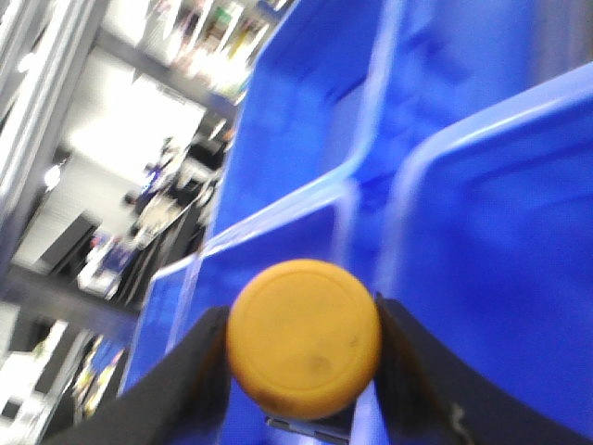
Which one is closer up, the blue bin seen at (486, 257) or the yellow button? Answer: Closer: the yellow button
How much jaw opening does the yellow button require? Answer in centimetres. Roughly is fine. Answer: Approximately 3 cm.
What's the spatial distance between the blue bin seen at (486, 257) and the yellow button seen at (303, 333)? Answer in centimetres. Roughly is fine. Answer: They're about 18 cm apart.
